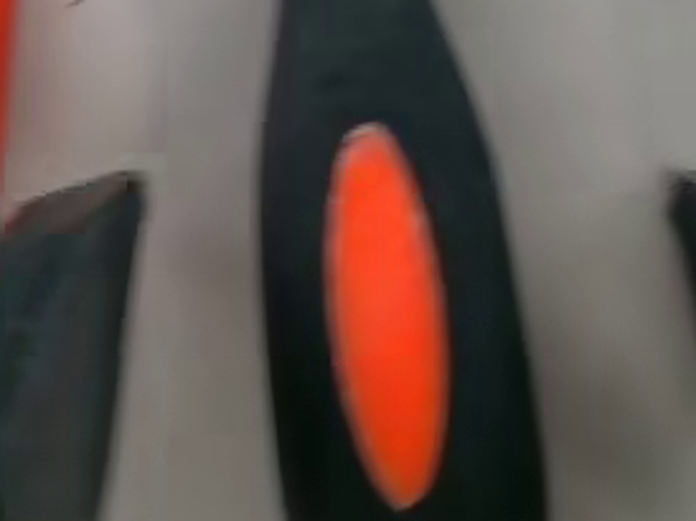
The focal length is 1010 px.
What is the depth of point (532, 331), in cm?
10.2
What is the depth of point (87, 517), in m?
0.08
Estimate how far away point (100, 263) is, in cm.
9.1
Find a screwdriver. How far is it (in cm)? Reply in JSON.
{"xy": [407, 430], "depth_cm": 8.3}
